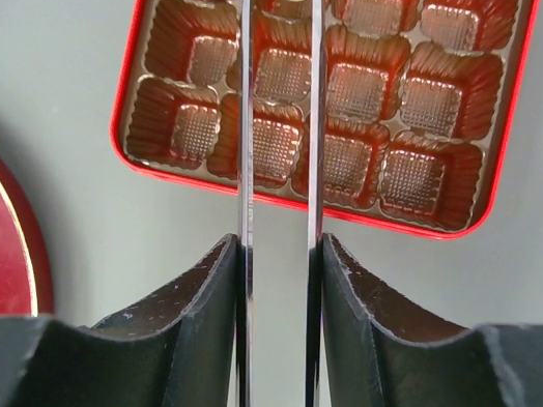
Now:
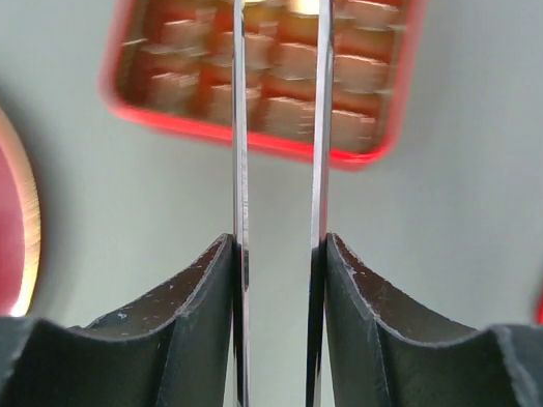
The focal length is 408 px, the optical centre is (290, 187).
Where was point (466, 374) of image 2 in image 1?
on the gripper
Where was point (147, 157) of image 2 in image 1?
[168, 206]
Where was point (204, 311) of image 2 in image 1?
on the gripper
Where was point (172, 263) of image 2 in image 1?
hidden
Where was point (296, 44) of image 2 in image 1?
[353, 64]
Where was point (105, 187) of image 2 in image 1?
[119, 241]
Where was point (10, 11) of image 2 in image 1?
[3, 25]
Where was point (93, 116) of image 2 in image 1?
[104, 154]
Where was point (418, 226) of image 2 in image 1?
[503, 298]
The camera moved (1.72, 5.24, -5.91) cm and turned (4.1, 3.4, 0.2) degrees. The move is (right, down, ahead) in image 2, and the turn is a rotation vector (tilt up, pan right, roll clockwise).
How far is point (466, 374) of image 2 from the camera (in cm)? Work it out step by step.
In image 1: it moves with the camera, so can't triangulate
Depth by eye ≈ 3.9 cm
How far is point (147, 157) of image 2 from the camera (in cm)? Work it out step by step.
In image 1: (168, 206)
Lens distortion: small
Without the rotation = (168, 206) rotated by (-4.1, -3.4, -0.2) degrees = (140, 237)
Parallax in y = 237 − 157 = 80 px
Pixels from centre = 237 − 187 = 50 px
Depth = (focal length × move down − pixels from centre × move ahead) / parallax = (408 × 5.24 − 50 × (-5.91)) / 80 = (2137.92 − (-295.5)) / 80 = 2433.42 / 80 = 30.4 cm
